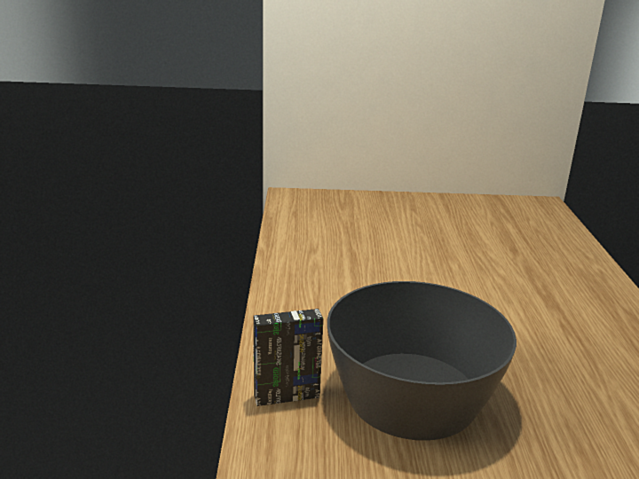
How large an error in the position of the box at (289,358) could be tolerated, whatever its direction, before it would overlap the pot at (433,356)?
0.2 inches

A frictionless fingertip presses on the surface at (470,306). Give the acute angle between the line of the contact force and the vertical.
79°

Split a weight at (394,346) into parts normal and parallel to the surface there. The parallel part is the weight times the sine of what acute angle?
69°

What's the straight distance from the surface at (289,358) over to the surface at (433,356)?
8.3 inches

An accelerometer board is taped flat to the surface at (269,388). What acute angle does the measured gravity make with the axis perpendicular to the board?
90°

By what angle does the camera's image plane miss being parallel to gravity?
25°

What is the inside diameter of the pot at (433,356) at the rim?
8.2 inches

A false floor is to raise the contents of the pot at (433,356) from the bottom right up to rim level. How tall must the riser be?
3.6 inches

